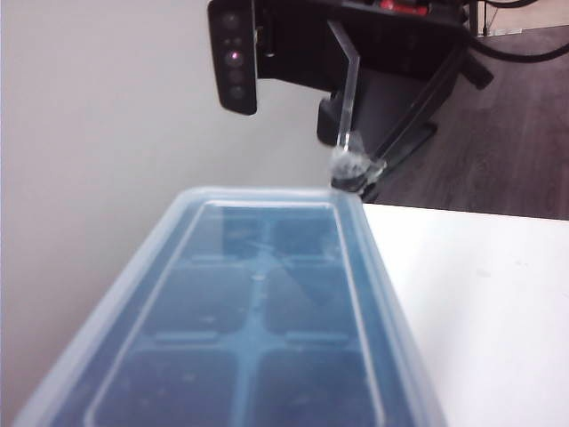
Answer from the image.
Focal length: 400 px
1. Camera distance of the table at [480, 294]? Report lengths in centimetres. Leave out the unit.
43.8
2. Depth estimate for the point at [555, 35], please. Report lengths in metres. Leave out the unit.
2.658
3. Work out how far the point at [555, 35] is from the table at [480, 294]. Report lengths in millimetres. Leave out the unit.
2981
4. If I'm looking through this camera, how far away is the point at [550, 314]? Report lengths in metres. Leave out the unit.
0.397
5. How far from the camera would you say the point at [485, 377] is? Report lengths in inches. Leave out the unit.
14.4
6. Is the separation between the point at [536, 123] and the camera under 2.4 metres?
yes
